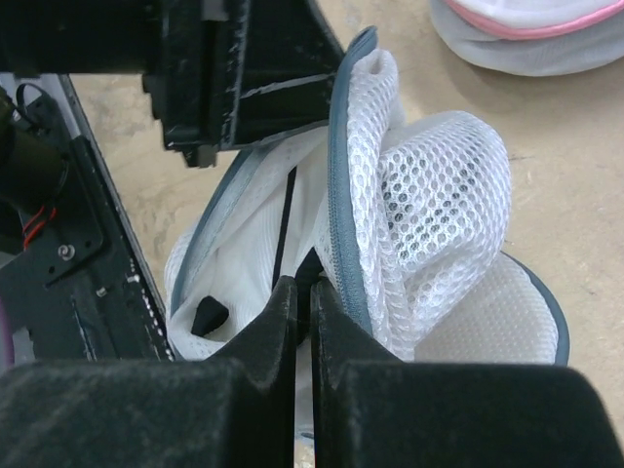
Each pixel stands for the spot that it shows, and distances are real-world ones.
the spot at [263, 354] ↔ the spot at [53, 87] distance	480 millimetres
the spot at [53, 87] z-depth	441 millimetres
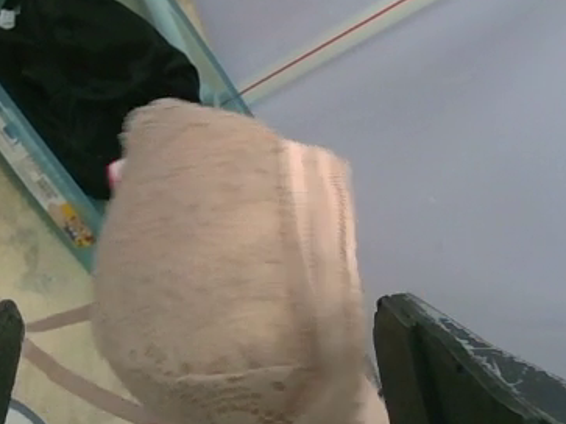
the spot at [410, 36] ↔ the spot at [49, 412] distance	513 millimetres
the spot at [49, 412] z-depth	510 millimetres
